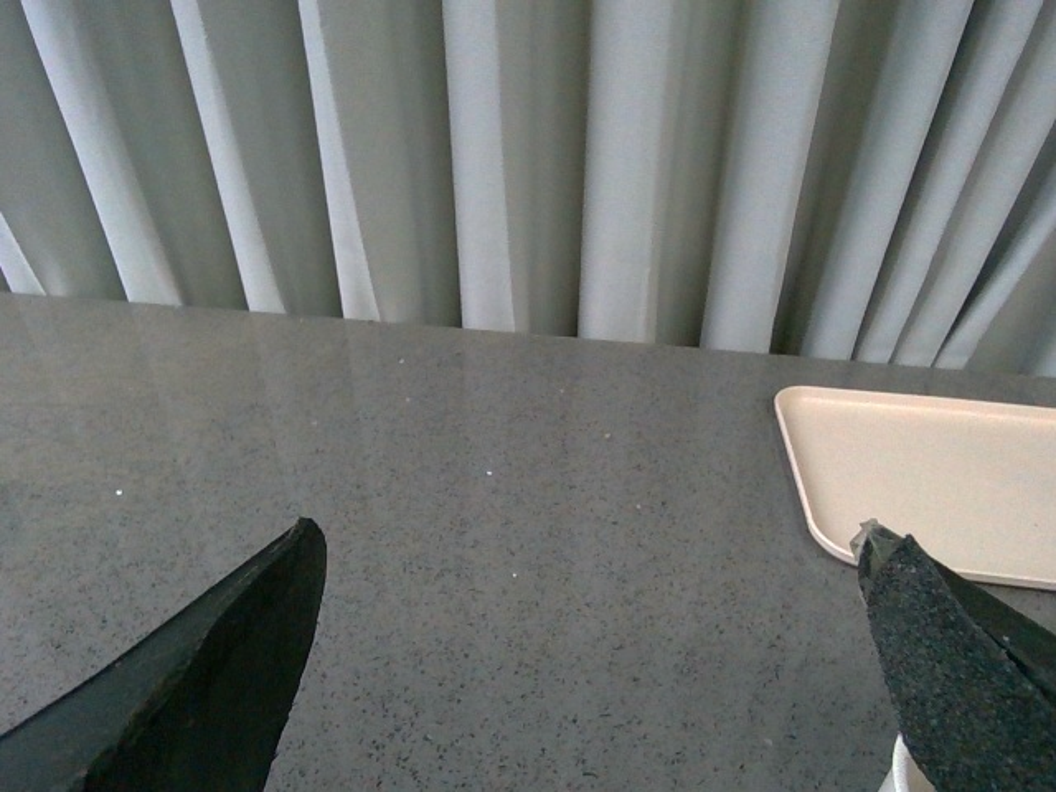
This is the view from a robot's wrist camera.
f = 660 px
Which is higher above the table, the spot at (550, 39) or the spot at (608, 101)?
The spot at (550, 39) is higher.
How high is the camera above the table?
It's 30.8 centimetres up.
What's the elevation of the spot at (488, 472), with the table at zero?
It's 0.0 centimetres up.
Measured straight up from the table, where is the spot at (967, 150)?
Its height is 21.1 centimetres.
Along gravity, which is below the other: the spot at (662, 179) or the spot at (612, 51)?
The spot at (662, 179) is lower.
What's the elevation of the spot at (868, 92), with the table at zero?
It's 24.8 centimetres up.
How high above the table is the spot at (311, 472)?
It's 0.0 centimetres up.
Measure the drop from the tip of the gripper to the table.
The drop is 23.7 centimetres.
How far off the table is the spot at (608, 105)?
It's 23.3 centimetres up.
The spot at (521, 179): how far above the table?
It's 16.5 centimetres up.
